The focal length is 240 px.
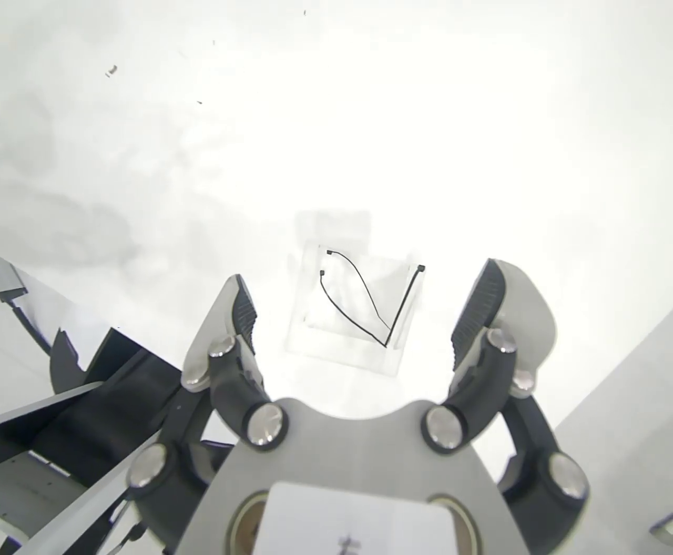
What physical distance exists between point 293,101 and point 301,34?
0.05 meters

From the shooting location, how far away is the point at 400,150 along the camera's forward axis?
0.653 ft

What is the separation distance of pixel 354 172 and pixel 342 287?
10.3 centimetres

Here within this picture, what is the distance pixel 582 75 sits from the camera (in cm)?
18.6

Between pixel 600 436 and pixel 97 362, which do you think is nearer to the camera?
pixel 600 436

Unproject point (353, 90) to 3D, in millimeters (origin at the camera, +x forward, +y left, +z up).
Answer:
(193, 3, 140)

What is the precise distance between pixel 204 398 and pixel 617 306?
0.31m

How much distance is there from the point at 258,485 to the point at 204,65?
275mm

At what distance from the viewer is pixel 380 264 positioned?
8.44 inches

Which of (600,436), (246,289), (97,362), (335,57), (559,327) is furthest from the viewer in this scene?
(97,362)

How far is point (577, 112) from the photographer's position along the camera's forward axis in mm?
190

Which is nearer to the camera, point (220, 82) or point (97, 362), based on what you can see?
point (220, 82)

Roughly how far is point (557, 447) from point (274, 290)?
20.7cm

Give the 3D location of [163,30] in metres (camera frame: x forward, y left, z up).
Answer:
(0.191, 0.159, 0.188)

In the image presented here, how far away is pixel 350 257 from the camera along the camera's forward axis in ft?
0.70

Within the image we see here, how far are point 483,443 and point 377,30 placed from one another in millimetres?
383

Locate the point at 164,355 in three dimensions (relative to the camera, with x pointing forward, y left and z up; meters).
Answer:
(0.236, 0.193, -0.097)

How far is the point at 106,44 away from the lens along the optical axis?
0.19 metres

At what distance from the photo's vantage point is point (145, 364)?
564 mm

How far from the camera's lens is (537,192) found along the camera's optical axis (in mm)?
200

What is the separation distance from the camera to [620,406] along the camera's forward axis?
25.0 centimetres

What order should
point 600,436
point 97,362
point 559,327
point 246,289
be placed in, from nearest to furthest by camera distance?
point 246,289
point 559,327
point 600,436
point 97,362

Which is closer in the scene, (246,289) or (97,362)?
(246,289)
